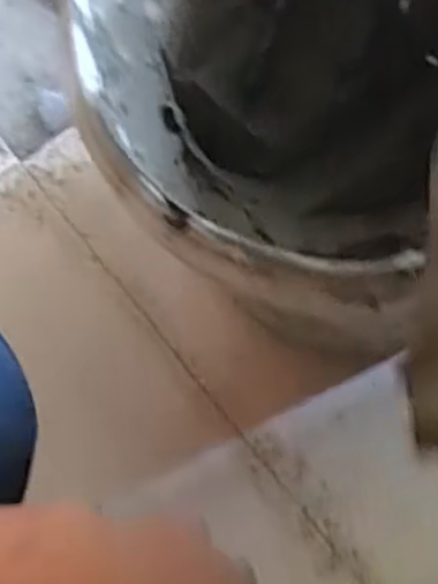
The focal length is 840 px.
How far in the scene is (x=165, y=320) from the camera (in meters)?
0.690

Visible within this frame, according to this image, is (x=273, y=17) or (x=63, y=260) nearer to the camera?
(x=273, y=17)

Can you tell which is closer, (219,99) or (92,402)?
(219,99)

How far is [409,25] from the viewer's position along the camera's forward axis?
59.7 cm

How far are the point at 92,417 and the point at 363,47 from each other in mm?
348

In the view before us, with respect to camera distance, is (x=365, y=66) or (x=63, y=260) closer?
(x=365, y=66)

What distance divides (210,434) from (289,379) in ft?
0.242

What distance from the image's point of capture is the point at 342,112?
648 millimetres

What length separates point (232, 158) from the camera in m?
0.652

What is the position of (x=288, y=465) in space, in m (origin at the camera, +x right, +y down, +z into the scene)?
(0.054, 0.132, 0.649)

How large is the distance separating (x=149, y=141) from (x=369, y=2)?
0.200 m

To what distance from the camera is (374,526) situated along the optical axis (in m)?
0.629

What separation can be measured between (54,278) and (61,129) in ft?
0.434

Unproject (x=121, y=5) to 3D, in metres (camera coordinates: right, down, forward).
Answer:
(-0.053, -0.158, 0.470)

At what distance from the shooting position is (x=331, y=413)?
0.653 metres

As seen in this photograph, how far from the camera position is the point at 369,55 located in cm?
61.9

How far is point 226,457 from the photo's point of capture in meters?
0.652

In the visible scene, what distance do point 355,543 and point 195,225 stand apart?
35.0 centimetres

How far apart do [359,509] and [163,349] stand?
0.198 meters

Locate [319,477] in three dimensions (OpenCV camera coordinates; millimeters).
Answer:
(78, 140, 644)

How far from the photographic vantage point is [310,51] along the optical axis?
623mm
